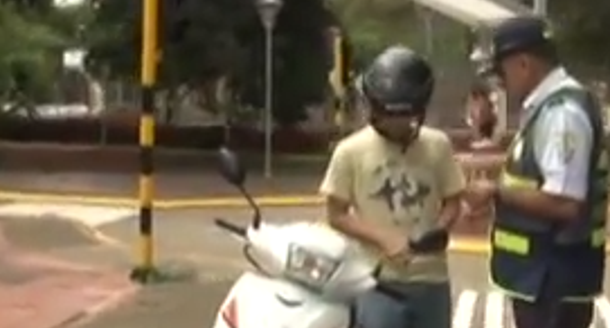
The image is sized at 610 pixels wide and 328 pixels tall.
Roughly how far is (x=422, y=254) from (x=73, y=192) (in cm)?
2125

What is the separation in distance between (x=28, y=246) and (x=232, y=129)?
24.3 m

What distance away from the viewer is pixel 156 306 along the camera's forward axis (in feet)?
43.8

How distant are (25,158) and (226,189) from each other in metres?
8.39

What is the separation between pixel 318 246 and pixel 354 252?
6.8 inches

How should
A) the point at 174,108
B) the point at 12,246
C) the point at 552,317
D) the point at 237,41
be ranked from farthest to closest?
1. the point at 174,108
2. the point at 237,41
3. the point at 12,246
4. the point at 552,317

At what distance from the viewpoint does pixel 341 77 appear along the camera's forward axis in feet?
99.1

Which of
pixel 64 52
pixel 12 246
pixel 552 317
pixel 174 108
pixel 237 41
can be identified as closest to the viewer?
pixel 552 317

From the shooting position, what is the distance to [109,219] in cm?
2292

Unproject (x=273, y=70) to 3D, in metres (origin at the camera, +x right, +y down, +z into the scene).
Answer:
(-0.62, -1.83, 37.70)

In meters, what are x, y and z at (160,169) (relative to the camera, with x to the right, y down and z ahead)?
(-2.63, 0.10, 35.14)

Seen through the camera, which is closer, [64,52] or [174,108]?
[174,108]

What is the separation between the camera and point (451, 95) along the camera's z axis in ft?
128

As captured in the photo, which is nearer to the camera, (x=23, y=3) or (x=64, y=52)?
(x=23, y=3)

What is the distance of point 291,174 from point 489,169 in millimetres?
23175

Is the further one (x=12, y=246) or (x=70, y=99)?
(x=70, y=99)

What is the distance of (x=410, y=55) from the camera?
7193mm

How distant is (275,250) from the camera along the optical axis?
6561 millimetres

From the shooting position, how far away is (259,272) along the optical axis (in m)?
6.71

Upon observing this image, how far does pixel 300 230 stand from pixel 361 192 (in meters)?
0.83

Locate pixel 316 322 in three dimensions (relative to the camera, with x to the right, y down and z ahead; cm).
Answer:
(4, 54, 650)

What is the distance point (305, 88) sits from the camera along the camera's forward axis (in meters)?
39.9

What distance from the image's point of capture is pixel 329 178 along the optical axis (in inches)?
293
